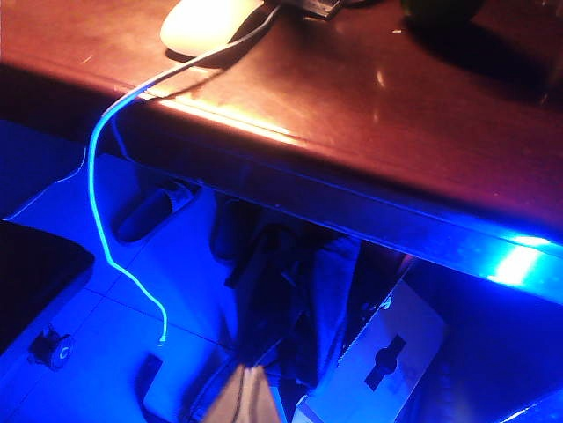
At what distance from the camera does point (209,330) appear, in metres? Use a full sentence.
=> Measured from the camera, point (209,330) is 1.013 metres away.
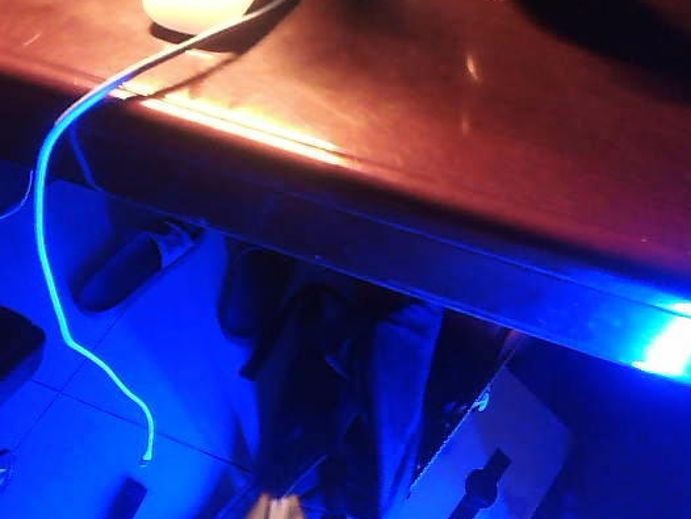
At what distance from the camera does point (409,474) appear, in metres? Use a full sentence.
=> Measured from the camera, point (409,474) is 0.650 metres away.
